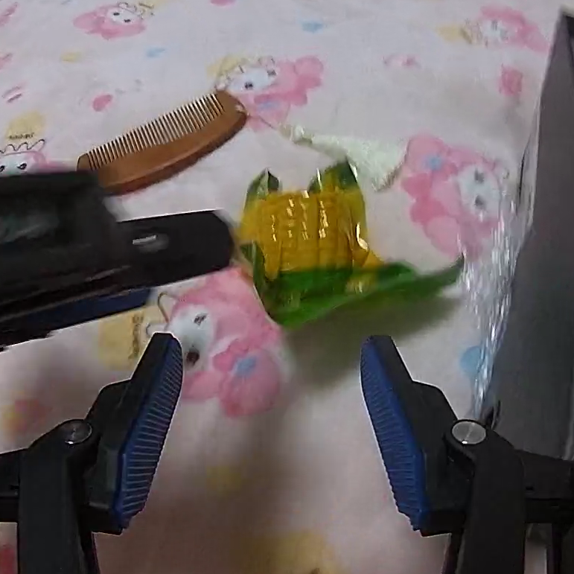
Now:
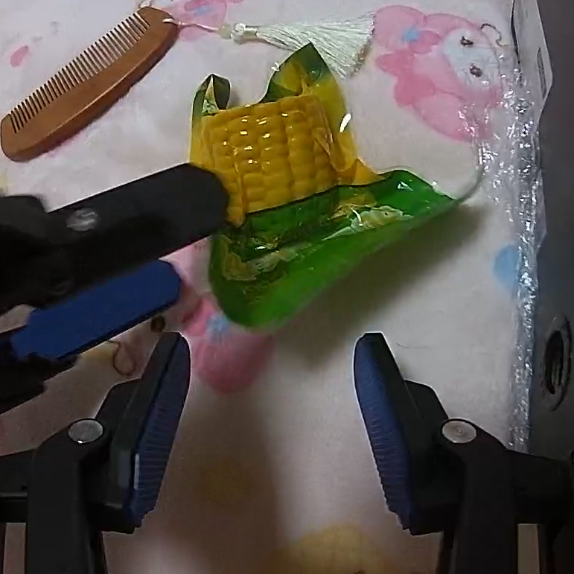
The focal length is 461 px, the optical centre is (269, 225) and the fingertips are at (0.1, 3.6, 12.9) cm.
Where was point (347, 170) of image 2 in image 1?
[360, 255]
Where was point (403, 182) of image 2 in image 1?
[402, 272]
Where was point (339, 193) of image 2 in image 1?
[351, 270]
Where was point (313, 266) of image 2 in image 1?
[323, 320]
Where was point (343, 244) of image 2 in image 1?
[348, 307]
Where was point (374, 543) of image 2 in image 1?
[331, 547]
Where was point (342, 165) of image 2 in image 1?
[357, 251]
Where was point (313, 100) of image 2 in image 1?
[342, 197]
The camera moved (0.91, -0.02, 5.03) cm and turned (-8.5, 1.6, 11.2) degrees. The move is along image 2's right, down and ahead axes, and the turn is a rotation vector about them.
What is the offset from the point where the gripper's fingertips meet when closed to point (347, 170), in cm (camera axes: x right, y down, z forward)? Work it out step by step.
In image 1: (360, 255)
Lens distortion: too large to triangulate
Estimated depth ≈ 15.7 cm
Right of the camera = (x − centre x) × depth ÷ focal length = (347 − 269) × 15.7 ÷ 461 = 2.7 cm
Down from the camera = (y − centre y) × depth ÷ focal length = (170 − 225) × 15.7 ÷ 461 = -1.9 cm
Offset = (right, down, depth) − fingertips = (2.7, -1.9, 15.7) − (0.1, 3.6, 12.9) = (2.6, -5.5, 2.8) cm
Between the fingers? no
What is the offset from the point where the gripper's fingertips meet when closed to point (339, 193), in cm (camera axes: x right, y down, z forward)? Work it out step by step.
In image 1: (351, 270)
Lens distortion: small
Without the rotation = (351, 270) rotated by (8.5, -1.6, -11.2) degrees = (338, 186)
Shift in y = 186 − 193 = -7 px, too small to triangulate
Estimated depth ≈ 15.0 cm
Right of the camera = (x − centre x) × depth ÷ focal length = (339 − 269) × 15.0 ÷ 461 = 2.3 cm
Down from the camera = (y − centre y) × depth ÷ focal length = (193 − 225) × 15.0 ÷ 461 = -1.0 cm
Offset = (right, down, depth) − fingertips = (2.3, -1.0, 15.0) − (0.1, 3.6, 12.9) = (2.2, -4.6, 2.1) cm
Between the fingers? no
